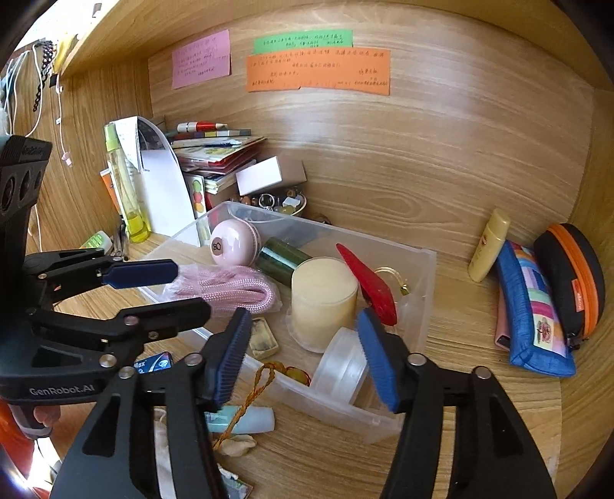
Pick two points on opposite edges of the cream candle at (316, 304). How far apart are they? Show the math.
Real size: about 5.1 cm
Edges: (291, 304), (355, 305)
Apparent size = sqrt((355 - 291)^2 + (305 - 304)^2) = 64 px
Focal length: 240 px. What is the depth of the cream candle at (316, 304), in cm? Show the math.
Depth = focal length * real size / apparent size = 240 * 5.1 / 64 = 19.1 cm
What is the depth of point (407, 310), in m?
0.225
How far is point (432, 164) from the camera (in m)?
0.260
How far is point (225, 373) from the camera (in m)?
0.075
